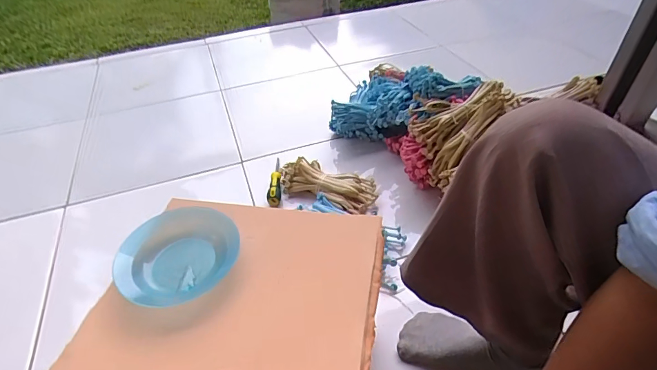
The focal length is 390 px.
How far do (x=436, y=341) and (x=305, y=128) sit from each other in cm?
105.3

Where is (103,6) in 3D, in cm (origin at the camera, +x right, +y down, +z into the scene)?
(-134.0, -106.4, 235.6)

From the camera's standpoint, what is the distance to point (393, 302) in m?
0.658

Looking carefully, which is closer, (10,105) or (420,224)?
(420,224)

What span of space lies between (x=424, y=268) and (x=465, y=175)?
0.145m

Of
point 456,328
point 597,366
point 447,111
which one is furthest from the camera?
point 447,111

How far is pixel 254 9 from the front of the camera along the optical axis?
2.319 metres

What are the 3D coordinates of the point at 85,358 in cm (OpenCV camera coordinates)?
(-22.4, 16.1, 36.5)

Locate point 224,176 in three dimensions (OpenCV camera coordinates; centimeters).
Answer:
(-25.4, -2.1, 96.7)

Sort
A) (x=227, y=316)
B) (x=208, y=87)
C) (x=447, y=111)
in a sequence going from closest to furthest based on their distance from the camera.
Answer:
(x=227, y=316) → (x=447, y=111) → (x=208, y=87)

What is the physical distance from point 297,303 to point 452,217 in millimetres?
188

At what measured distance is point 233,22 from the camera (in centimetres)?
237.4

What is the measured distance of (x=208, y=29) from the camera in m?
2.150

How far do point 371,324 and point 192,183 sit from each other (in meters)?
0.725

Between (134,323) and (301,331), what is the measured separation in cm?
16.9

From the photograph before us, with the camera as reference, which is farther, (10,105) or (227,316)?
(10,105)

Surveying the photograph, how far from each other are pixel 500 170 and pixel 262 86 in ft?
3.246

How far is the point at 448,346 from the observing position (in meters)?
0.564

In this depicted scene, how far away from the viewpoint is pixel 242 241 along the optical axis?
17.74 inches

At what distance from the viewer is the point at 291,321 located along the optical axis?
0.391 metres

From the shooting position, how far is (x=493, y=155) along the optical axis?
1.170ft

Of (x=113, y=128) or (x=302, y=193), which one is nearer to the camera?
(x=302, y=193)

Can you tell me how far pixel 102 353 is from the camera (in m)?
0.371
